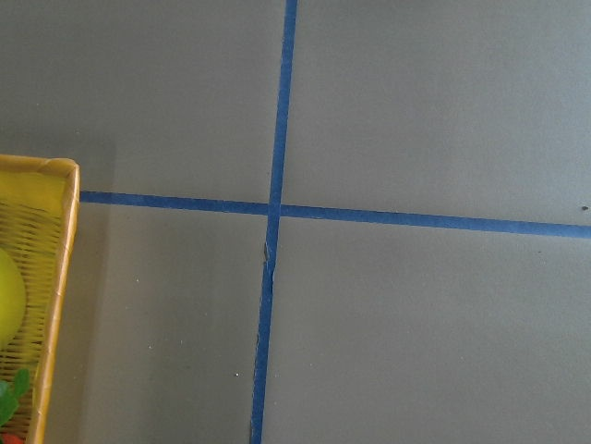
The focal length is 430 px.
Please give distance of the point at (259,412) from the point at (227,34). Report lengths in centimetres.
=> Around 32.9 cm, point to point.
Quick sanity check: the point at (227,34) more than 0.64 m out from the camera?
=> No.
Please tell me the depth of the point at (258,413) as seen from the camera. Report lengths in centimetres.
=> Close to 35.7 cm.
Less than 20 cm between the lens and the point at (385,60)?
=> No.
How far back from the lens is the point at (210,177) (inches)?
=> Close to 14.7 in.
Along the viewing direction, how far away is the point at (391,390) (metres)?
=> It's roughly 0.355 m from the lens.
